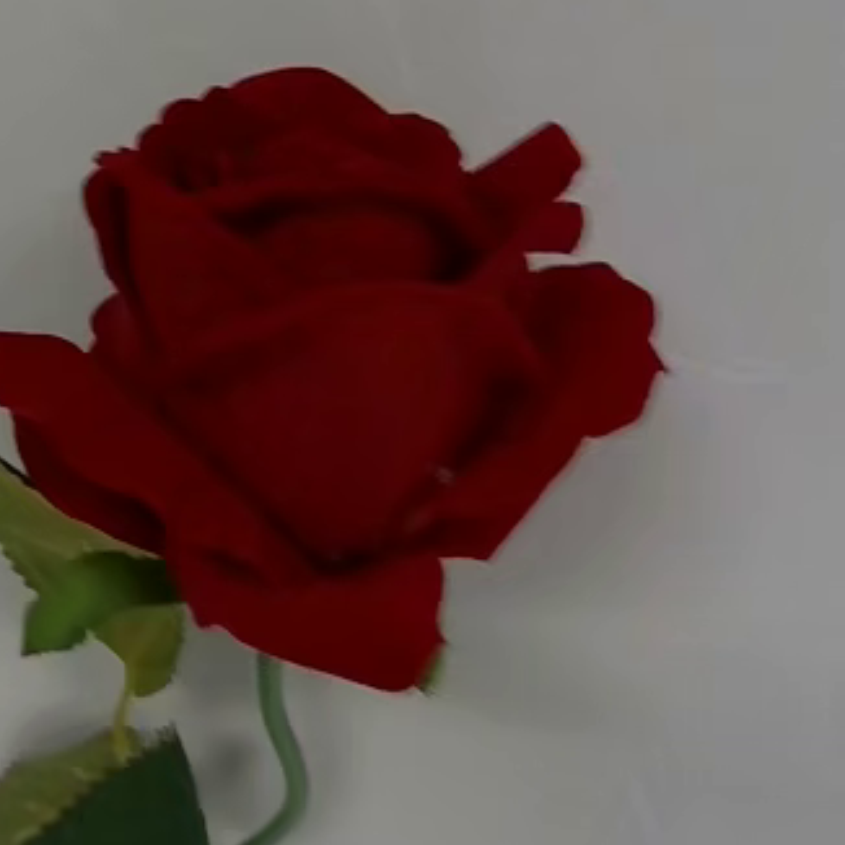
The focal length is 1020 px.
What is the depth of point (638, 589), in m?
0.193
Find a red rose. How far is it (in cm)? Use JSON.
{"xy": [309, 353], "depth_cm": 11.4}
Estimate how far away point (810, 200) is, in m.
0.171
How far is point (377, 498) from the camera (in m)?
0.127
